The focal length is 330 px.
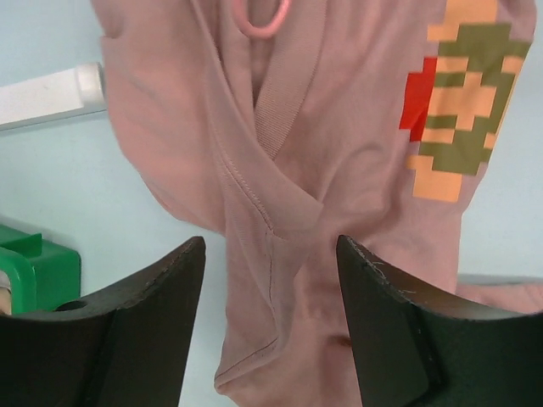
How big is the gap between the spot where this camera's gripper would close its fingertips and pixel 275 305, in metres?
0.04

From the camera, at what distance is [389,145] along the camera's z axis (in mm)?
166

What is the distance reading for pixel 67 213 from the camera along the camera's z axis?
29.1 centimetres

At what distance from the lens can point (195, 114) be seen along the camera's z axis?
6.56 inches

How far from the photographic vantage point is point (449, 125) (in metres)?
0.16

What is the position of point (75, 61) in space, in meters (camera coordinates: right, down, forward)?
(-0.157, -0.114, 0.258)

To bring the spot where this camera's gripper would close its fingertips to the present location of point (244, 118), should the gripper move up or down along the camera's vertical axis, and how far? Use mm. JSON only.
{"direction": "up", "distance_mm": 56}

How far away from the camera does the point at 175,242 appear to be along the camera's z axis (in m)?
0.26

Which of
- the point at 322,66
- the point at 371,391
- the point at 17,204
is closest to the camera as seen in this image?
the point at 371,391

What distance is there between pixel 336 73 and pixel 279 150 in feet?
0.15

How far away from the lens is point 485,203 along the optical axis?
180 mm

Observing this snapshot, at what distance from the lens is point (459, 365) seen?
57mm

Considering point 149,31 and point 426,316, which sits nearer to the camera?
point 426,316

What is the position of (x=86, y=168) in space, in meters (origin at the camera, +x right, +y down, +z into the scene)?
(-0.157, -0.031, 0.274)

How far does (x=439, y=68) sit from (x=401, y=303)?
5.09 inches

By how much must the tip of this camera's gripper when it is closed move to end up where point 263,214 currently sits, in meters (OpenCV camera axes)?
(-0.003, -0.014, 0.002)

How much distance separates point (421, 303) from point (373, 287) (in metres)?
0.02

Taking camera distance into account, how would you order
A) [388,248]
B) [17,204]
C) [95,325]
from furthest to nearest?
[17,204] → [388,248] → [95,325]

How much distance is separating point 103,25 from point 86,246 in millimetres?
190

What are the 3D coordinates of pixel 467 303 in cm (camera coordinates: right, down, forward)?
(4.5, 2.3, 7.6)

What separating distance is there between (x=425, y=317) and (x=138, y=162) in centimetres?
17.0

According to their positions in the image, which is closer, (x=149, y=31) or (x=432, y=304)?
(x=432, y=304)

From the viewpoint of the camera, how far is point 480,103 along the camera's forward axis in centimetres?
15.2

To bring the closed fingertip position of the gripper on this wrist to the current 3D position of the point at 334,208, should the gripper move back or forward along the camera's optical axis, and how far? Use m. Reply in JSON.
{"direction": "forward", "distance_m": 0.026}

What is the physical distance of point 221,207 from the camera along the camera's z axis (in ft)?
0.61

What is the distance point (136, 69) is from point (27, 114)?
163mm

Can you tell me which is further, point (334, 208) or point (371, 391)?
point (334, 208)
